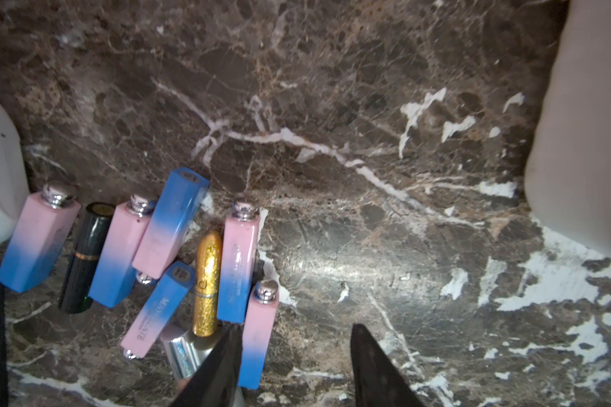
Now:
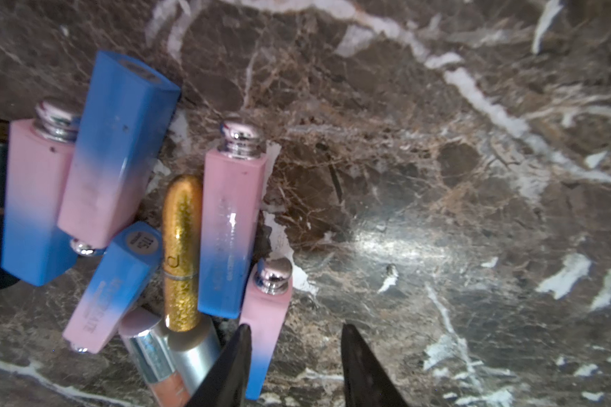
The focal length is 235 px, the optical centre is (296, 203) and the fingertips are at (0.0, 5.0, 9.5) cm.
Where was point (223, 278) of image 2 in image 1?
[234, 294]
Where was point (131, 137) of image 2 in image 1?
[183, 213]
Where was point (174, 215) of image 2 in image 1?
[204, 255]
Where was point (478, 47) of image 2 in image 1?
[371, 156]
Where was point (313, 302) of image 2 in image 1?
[294, 312]
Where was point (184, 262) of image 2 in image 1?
[210, 285]
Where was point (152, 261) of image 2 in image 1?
[188, 285]
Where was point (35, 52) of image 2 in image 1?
[126, 164]
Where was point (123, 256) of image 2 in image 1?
[171, 283]
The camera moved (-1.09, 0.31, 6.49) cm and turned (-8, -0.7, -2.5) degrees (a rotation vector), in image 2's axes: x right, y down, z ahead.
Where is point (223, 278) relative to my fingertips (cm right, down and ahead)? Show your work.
Same point in image 1: (234, 294)
Lens distortion: small, but non-square pixels can throw off triangulation
Depth ≈ 9.9 cm
Right of the camera ≈ -3.1 cm
Down from the camera ≈ 3.0 cm
Offset = (right, down, depth) − fingertips = (-3.1, 3.0, 9.9) − (0.0, 5.0, 9.5) = (-3.1, -2.0, 0.4) cm
Between the fingers? maybe
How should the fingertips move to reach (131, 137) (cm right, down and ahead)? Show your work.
Same point in image 1: (183, 213)
Lens distortion: small
Without the rotation = (183, 213) rotated by (8, 0.7, 2.5) degrees = (186, 175)
Shift in x = 186 − 131 = 55 px
Pixels from centre = 186 − 296 = -110 px
Depth = (focal length × move right − pixels from centre × move ahead) ÷ shift = (235 × (-1.09) − (-110) × 6.49) ÷ 55 = (-256.15 − (-713.9)) ÷ 55 = 457.75 ÷ 55 = 8.3 cm
Right of the camera = (x − centre x) × depth ÷ focal length = (131 − 296) × 8.3 ÷ 235 = -5.8 cm
Down from the camera = (y − centre y) × depth ÷ focal length = (137 − 203) × 8.3 ÷ 235 = -2.3 cm
Offset = (right, down, depth) − fingertips = (-5.8, -2.3, 8.3) − (0.0, 5.0, 9.5) = (-5.8, -7.3, -1.2) cm
Between the fingers? no
